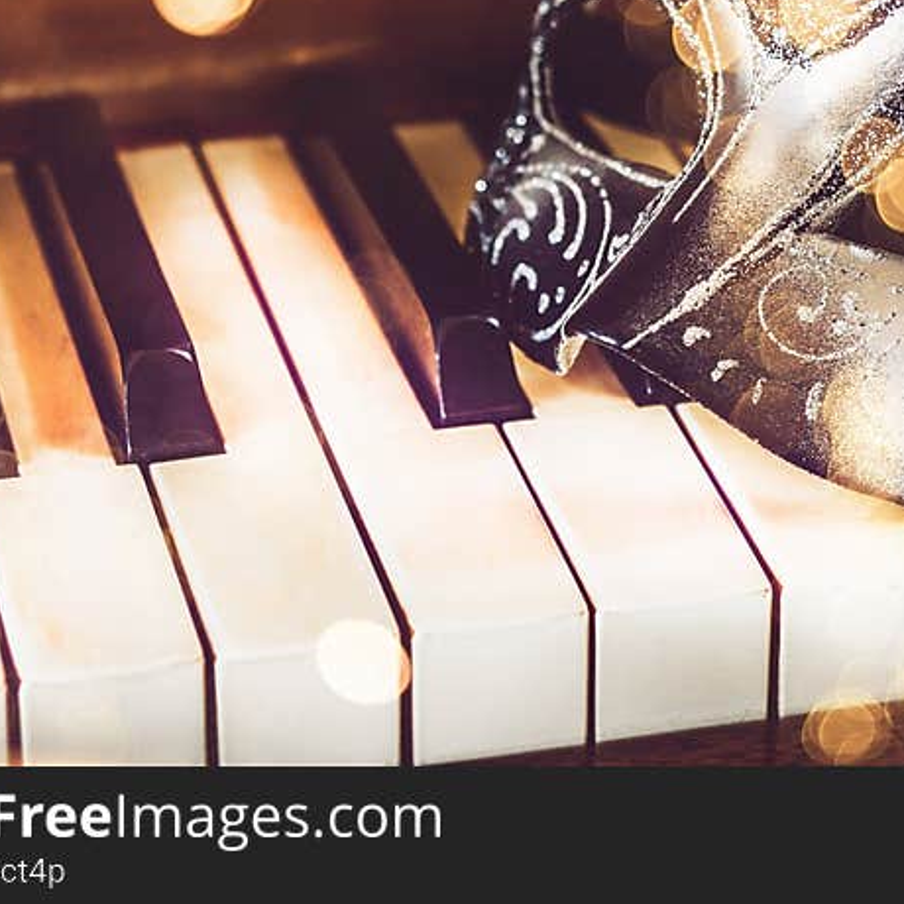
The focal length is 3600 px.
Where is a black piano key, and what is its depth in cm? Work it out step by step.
Pixel: (116, 291)
Edges: (46, 103), (175, 456)
Size in pixels = √((175 - 46)² + (456 - 103)²) = 376 px
True size ≈ 5.3 cm
Distance from the camera = focal length × true size / size in pixels = 3600 × 5.3 / 376 = 50.7 cm
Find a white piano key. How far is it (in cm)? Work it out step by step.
Pixel: (417, 494)
Edges: (240, 146), (547, 747)
Size in pixels = √((547 - 240)² + (747 - 146)²) = 675 px
True size ≈ 8.8 cm
Distance from the camera = focal length × true size / size in pixels = 3600 × 8.8 / 675 = 46.9 cm
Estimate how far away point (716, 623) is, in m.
0.46
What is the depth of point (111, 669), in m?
0.44
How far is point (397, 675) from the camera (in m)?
0.45
